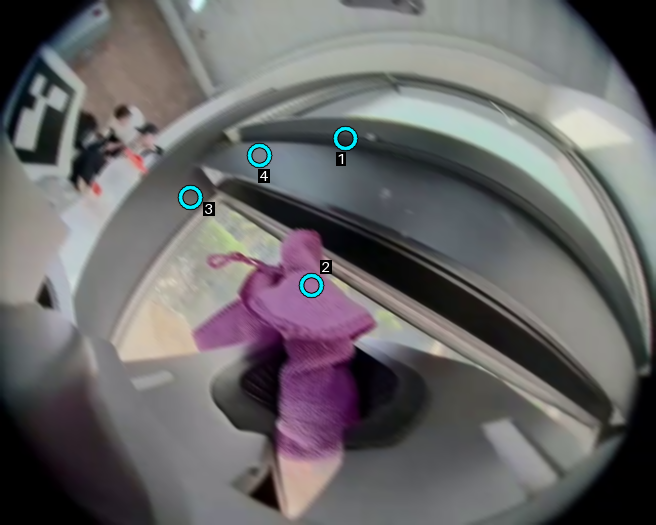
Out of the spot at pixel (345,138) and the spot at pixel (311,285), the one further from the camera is the spot at pixel (345,138).
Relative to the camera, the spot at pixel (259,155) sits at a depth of 14 centimetres.
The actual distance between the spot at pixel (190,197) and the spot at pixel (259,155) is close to 18 centimetres.
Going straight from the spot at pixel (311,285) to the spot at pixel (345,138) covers 13 centimetres.
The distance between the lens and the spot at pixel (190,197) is 21 centimetres.
